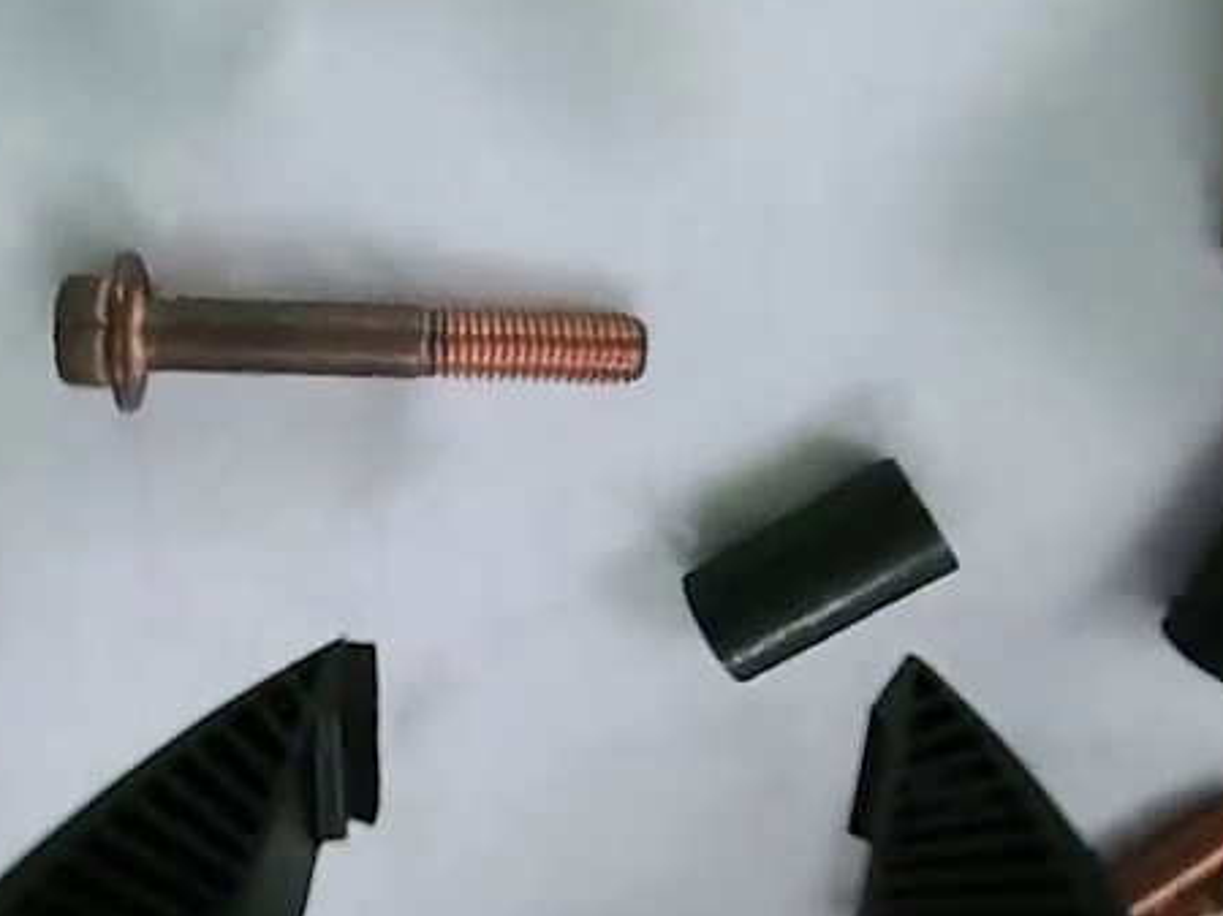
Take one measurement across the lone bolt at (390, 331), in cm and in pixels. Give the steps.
Actual size ≈ 7.5 cm
Opposite edges: (52, 331), (645, 331)
Size in pixels = 645 - 52 = 593 px
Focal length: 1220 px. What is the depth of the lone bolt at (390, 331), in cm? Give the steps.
Depth = focal length · actual size / size in pixels = 1220 · 7.5 / 593 = 15.4 cm
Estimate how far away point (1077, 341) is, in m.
0.164
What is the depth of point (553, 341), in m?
0.156
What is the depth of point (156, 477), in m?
0.177
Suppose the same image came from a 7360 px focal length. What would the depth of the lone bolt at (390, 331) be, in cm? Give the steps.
Depth = focal length · actual size / size in pixels = 7360 · 7.5 / 593 = 93.1 cm
